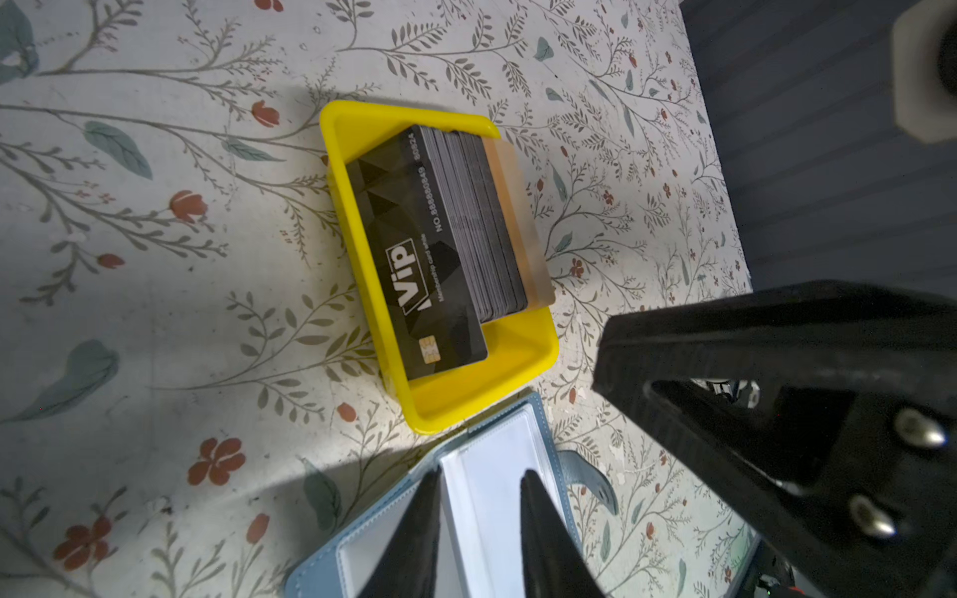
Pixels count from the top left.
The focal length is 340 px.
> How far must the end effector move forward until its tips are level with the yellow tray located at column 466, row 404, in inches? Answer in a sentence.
The approach depth from the fingertips to the yellow tray located at column 466, row 404 is about 1.9 in.
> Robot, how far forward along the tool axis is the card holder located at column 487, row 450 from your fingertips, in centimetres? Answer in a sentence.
Ignoring sideways offset, the card holder located at column 487, row 450 is ahead of the fingertips along the gripper's pointing direction by 6.8 cm.
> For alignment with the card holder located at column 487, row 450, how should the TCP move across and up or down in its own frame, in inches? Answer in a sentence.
The alignment correction needed for the card holder located at column 487, row 450 in gripper coordinates is 0.2 in right and 2.6 in down.
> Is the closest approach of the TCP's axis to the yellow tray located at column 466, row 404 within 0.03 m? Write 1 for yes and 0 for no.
1
